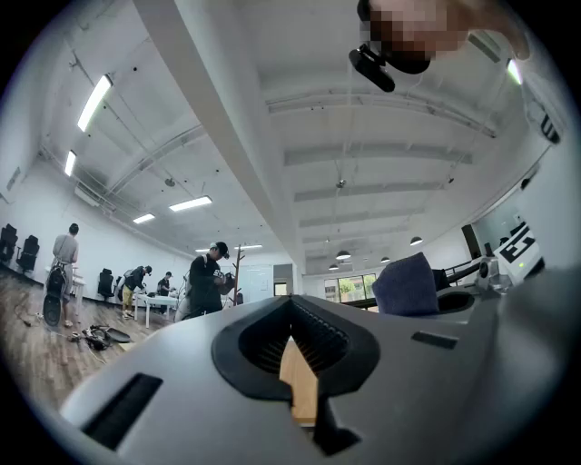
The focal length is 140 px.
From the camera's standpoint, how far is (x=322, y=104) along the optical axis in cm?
161.5

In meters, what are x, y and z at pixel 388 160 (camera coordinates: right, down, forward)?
(2.287, -1.627, 2.578)

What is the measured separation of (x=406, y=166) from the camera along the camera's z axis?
2.665 meters

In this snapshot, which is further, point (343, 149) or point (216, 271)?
point (343, 149)

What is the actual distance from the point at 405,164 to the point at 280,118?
313.1cm

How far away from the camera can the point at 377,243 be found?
20.087ft

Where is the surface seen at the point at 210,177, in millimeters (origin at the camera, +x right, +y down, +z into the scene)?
(-1924, -1284, 2947)

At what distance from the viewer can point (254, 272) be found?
18.414ft

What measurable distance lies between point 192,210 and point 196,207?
243 mm

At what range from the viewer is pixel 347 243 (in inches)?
234.75

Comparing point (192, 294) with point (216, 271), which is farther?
point (216, 271)

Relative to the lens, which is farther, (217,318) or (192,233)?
(192,233)

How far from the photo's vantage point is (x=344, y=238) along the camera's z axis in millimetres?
5633

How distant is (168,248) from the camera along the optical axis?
4767 millimetres

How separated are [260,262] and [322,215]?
3295 millimetres

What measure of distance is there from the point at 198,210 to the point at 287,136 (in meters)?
3.611

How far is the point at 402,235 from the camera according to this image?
5632 mm

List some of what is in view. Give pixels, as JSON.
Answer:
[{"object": "cloth", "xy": [408, 283]}]
